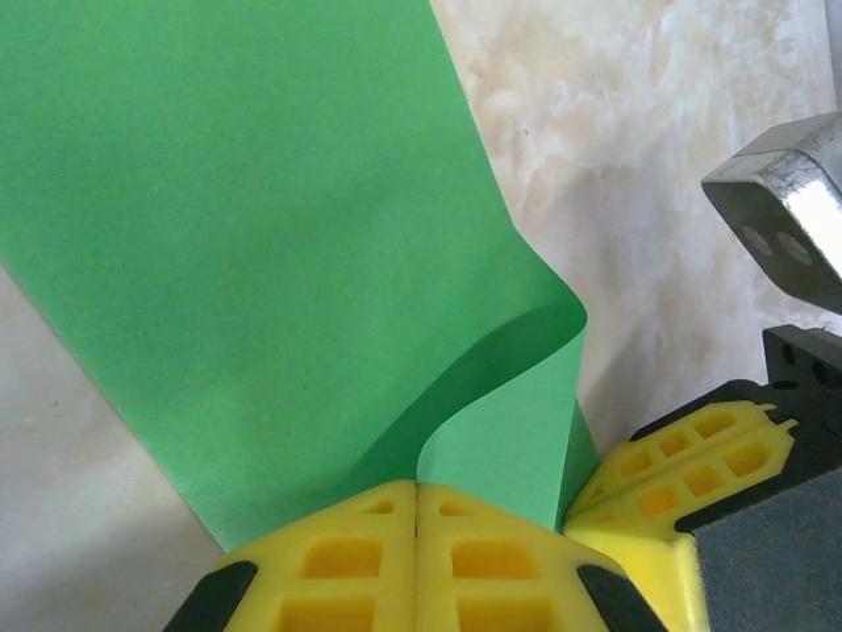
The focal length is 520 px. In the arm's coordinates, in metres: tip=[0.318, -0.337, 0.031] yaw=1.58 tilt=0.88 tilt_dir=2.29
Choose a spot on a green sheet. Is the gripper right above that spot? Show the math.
Green sheet: at (255, 224)
Going straight down, the gripper lands at: (368, 493)
Gap right in the picture ≈ -0.026 m
Gap up in the picture ≈ 0.049 m
Picture right, in the arm's axes = (cos(yaw), sin(yaw)) = (cos(1.58), sin(1.58)) = (-0.009, 1.000)
Picture up, in the arm's axes = (-sin(yaw), cos(yaw)) = (-1.000, -0.009)
Move = gap right × picture right + gap up × picture up = -0.026 × (-0.009, 1.000) + 0.049 × (-1.000, -0.009) = (-0.049, -0.026) m
Goal = tip + move = (0.318, -0.337) + (-0.049, -0.026) = (0.269, -0.363) m
Length of the move = √((-0.049)² + (-0.026)²) = 0.055 m
Lined up (within 0.02 m)? 0.055 ≥ 0.02, so no
